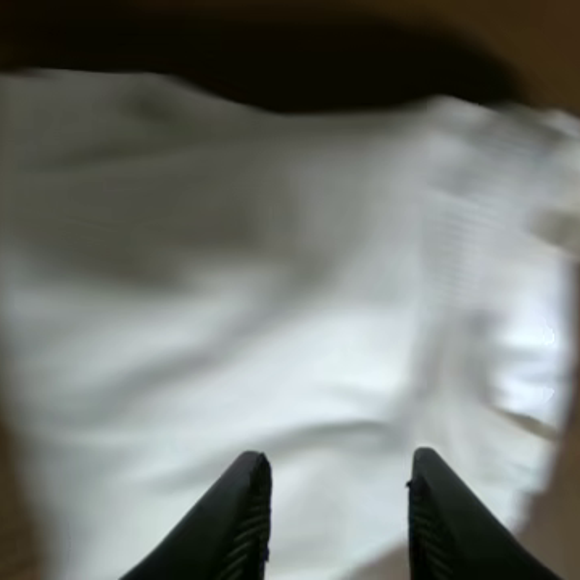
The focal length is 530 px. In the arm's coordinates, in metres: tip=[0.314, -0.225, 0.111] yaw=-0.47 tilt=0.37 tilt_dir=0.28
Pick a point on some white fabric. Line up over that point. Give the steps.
White fabric: at (276, 284)
Where the gripper would land: (244, 315)
Offset right in the image ≈ 0.013 m
Offset up in the image ≈ 0.012 m
Image right, in the arm's axes = (cos(yaw), sin(yaw)) = (cos(-0.47), sin(-0.47)) = (0.892, -0.453)
Image up, in the arm's axes = (-sin(yaw), cos(yaw)) = (0.453, 0.892)
Move = offset right * image right + offset up * image up = 0.013 * (0.892, -0.453) + 0.012 * (0.453, 0.892) = (0.017, 0.005) m
Goal = tip + move = (0.314, -0.225) + (0.017, 0.005) = (0.331, -0.220) m
Distance to move = sqrt(0.017^2 + 0.005^2) = 0.018 m
Lined up already (within 0.02 m)? 0.018 < 0.02, so yes
